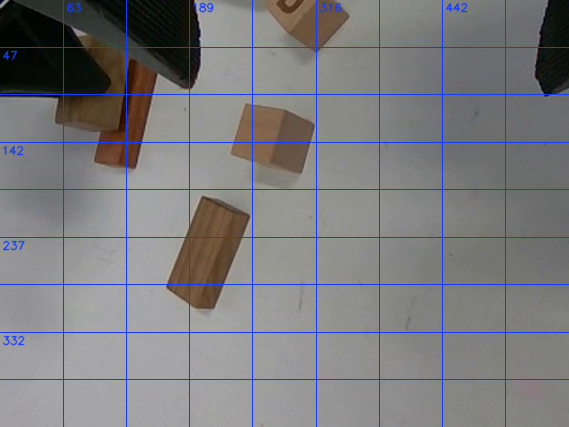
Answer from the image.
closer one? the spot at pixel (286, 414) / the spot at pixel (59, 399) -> The spot at pixel (286, 414)
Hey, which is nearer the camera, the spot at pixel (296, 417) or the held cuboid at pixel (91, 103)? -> The spot at pixel (296, 417)
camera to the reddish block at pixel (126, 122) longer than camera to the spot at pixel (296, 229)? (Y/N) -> Y
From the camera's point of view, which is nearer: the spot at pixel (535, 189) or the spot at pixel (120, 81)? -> The spot at pixel (535, 189)
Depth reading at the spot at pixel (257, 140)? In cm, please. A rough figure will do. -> Approximately 32 cm
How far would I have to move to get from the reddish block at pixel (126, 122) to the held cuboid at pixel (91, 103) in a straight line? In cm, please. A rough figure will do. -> Approximately 3 cm
